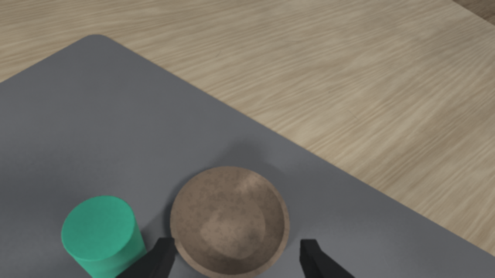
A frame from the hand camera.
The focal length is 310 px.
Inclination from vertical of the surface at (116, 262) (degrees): 0 degrees
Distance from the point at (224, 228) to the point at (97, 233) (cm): 8.4 cm
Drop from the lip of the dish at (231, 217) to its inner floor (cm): 1.0 cm
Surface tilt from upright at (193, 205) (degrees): 49 degrees
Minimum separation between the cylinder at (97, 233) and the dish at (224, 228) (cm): 1.4 cm
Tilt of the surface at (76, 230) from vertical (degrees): 90 degrees
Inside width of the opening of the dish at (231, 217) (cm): 6.1 cm
